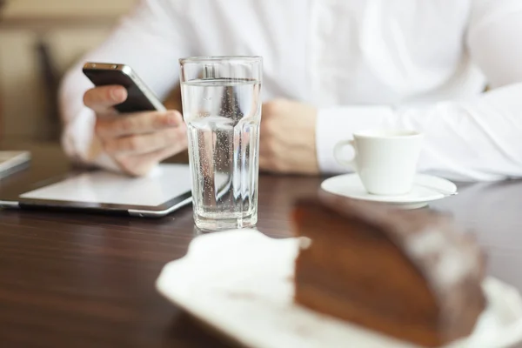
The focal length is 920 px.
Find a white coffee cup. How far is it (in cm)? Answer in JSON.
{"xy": [384, 159], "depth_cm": 89.3}
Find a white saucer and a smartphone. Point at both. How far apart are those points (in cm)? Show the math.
White saucer: pixel (399, 201), depth ~ 86.7 cm
Smartphone: pixel (127, 81), depth ~ 96.8 cm
Gap across the image ~ 29.9 cm
Depth gap = 96.8 - 86.7 = 10.1 cm
Straight-line distance = sqrt(gap across the image**2 + depth gap**2) = sqrt(29.9**2 + 10.1**2) = 31.6 cm
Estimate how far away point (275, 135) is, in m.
1.079
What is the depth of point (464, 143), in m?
1.023
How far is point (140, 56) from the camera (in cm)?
133.8
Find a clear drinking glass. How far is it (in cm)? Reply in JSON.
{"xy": [223, 137], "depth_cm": 83.1}
